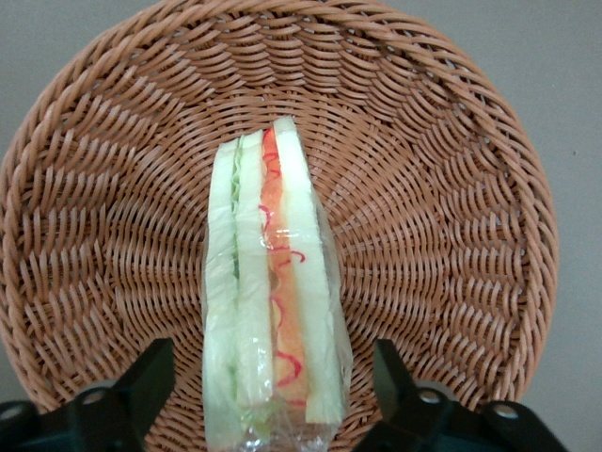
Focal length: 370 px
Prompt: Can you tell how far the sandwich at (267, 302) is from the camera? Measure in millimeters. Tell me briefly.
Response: The sandwich at (267, 302) is at a depth of 135 mm.

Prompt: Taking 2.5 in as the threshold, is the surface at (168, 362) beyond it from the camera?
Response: Yep

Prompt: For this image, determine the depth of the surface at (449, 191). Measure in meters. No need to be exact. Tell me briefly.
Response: In camera coordinates, the surface at (449, 191) has a depth of 0.22 m.

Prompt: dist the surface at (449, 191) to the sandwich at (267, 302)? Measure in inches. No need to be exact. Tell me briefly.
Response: The surface at (449, 191) and the sandwich at (267, 302) sit about 5 in from each other.

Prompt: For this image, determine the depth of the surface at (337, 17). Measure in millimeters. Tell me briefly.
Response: The z-distance from the camera to the surface at (337, 17) is 167 mm.

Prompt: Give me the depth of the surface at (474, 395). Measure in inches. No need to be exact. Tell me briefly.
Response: The surface at (474, 395) appears at a camera distance of 8 in.

